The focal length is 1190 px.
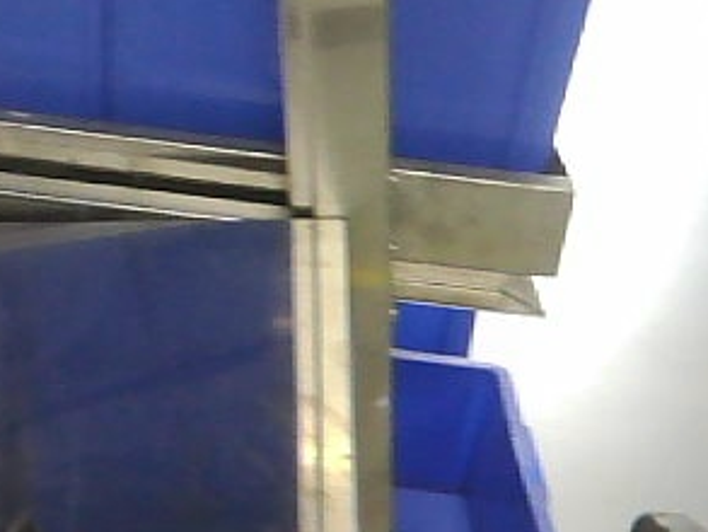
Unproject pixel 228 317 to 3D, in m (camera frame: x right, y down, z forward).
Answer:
(-0.069, 0.029, 0.656)

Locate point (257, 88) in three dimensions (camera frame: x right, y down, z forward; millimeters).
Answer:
(-67, -123, 830)

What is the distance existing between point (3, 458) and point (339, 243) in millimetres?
281

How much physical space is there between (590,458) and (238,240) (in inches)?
52.95

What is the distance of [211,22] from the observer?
0.807 meters

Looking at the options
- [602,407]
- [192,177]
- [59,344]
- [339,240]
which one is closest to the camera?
[59,344]

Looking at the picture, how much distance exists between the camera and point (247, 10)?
80.4 centimetres

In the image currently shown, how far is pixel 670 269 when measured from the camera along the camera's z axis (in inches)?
99.58

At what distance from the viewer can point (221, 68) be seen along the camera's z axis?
2.701 feet

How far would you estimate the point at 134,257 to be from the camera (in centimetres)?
72.2

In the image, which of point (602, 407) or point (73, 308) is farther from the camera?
point (602, 407)

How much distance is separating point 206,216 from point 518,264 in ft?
0.735

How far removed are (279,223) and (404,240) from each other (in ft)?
0.383

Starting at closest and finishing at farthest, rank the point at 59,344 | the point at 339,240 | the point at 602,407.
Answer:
the point at 59,344 < the point at 339,240 < the point at 602,407

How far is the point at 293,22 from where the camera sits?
71.2cm

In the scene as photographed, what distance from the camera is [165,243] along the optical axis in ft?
2.420

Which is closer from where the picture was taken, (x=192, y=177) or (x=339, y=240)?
(x=339, y=240)

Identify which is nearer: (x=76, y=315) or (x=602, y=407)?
(x=76, y=315)

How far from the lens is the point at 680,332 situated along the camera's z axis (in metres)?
2.319

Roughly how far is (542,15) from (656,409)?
4.620ft

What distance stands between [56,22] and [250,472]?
0.405 m

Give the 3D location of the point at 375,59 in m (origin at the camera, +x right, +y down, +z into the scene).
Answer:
(0.013, -0.124, 0.722)

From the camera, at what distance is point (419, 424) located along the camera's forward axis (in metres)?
1.554
